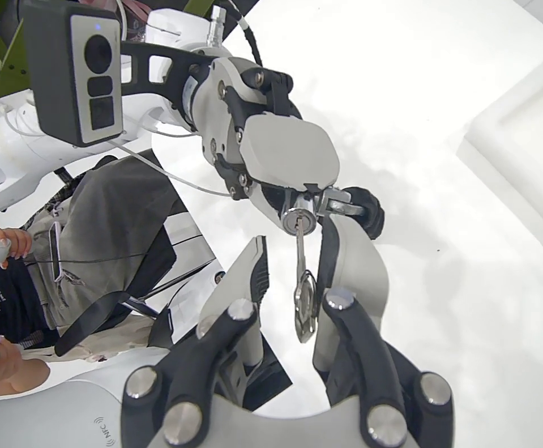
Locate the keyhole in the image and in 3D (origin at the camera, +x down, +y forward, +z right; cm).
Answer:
(299, 222), at (0.0, 14.0, 1.4)

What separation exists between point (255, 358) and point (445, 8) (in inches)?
20.33

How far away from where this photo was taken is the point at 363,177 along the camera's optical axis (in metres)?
0.40

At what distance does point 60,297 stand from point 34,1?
2.681 ft

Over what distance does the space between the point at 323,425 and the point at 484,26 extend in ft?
1.67

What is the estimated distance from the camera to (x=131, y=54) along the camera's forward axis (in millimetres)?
192

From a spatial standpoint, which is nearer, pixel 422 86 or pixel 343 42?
pixel 422 86

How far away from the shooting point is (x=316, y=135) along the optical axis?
16.2 centimetres

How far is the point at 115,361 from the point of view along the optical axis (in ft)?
1.49

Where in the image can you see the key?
[303, 268]

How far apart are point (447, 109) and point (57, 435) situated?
62.3 centimetres

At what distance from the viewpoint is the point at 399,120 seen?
383 millimetres

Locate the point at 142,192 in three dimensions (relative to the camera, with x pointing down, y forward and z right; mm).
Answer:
(-76, 687, -317)

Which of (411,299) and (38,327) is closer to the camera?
(411,299)

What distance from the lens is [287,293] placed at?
44.6 centimetres

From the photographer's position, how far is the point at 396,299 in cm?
37.1

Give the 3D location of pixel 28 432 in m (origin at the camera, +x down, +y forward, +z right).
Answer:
(0.215, 0.263, -0.254)

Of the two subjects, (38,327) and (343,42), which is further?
(38,327)

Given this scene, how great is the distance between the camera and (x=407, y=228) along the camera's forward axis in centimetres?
37.1
